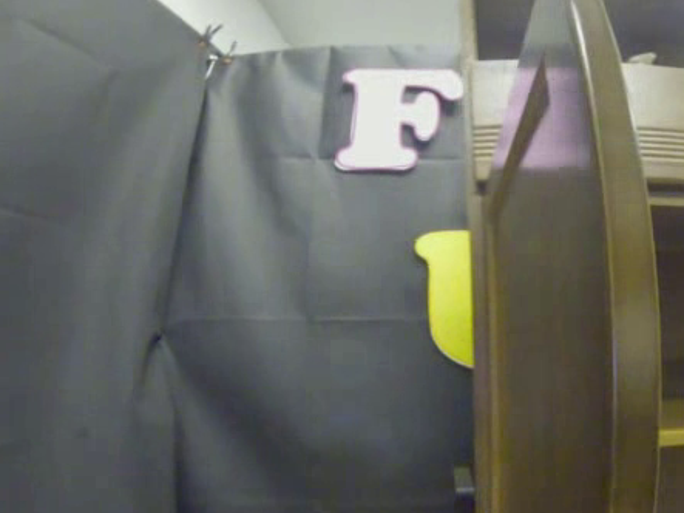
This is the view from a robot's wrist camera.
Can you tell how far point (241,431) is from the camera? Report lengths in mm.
approximately 839 mm
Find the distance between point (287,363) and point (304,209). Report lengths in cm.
approximately 35.1 cm
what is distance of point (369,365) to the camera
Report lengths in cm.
approximately 88.0 cm
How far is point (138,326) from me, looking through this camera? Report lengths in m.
approximately 0.817 m
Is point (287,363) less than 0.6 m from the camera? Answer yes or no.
no
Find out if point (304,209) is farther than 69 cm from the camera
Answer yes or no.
yes
